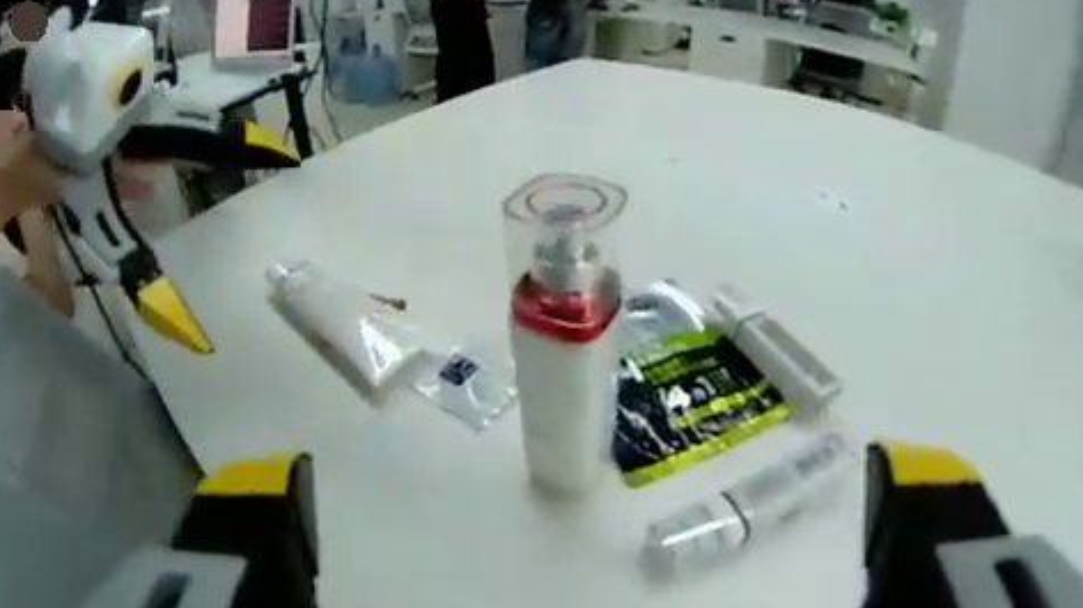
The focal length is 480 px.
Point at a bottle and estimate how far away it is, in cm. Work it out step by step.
Position in the image: (565, 287)
Endpoints: (512, 337), (616, 337)
Span in the image = 616 - 512 = 104 px
True span ≈ 3.9 cm
Depth = focal length * true span / span in the image = 480 * 3.9 / 104 = 18.0 cm
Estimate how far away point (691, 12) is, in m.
2.66
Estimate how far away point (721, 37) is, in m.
2.19
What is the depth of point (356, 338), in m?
0.29
